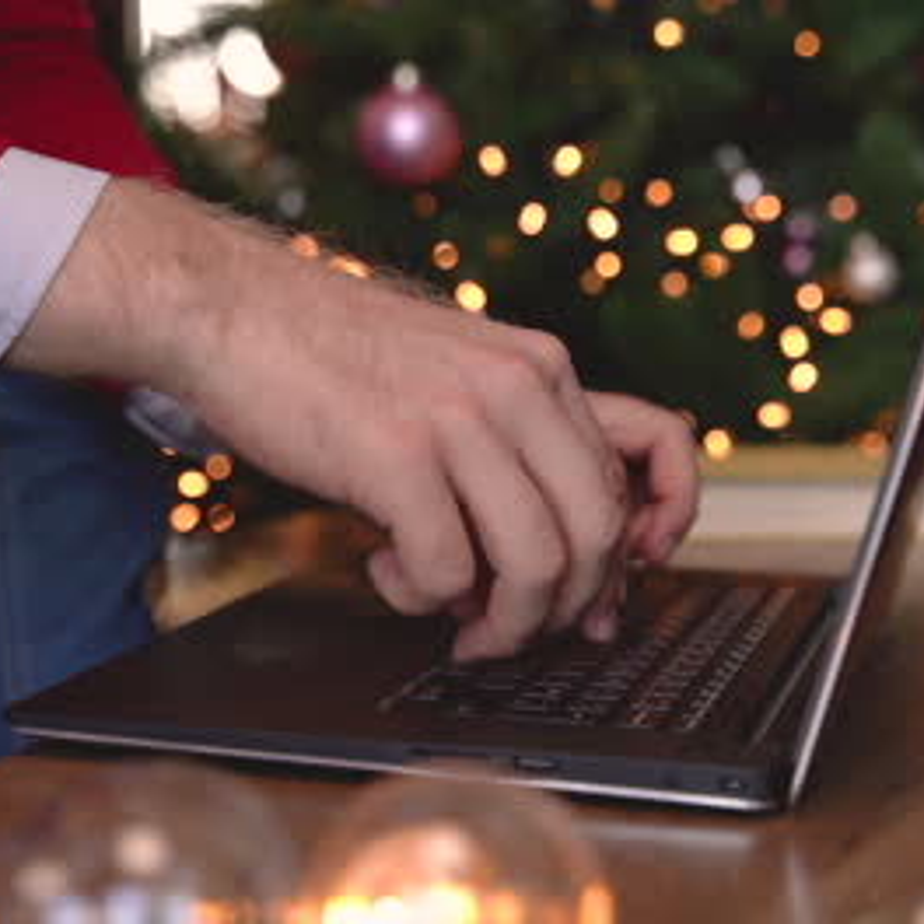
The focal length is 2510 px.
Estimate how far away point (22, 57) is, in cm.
123.6
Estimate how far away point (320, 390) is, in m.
0.821
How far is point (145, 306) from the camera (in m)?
0.827
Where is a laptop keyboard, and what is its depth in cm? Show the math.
Position in the image: (621, 670)
Opposite edges: (383, 708), (785, 610)
Apparent size = sqrt((785 - 383)^2 + (708 - 610)^2) = 414 px
Actual size: about 14.8 cm
Depth = focal length * actual size / apparent size = 2510 * 14.8 / 414 = 89.7 cm
